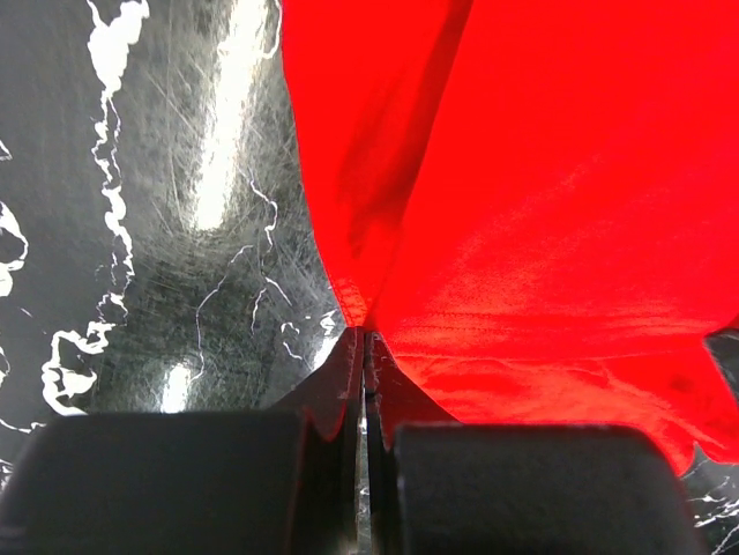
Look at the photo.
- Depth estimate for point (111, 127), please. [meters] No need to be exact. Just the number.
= 0.15
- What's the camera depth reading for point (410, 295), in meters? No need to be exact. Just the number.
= 0.17
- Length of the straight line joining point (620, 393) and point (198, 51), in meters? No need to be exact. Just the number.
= 0.24
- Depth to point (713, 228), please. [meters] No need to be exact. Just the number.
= 0.17
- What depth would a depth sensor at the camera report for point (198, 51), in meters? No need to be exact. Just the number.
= 0.13
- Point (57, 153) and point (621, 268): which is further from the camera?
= point (621, 268)
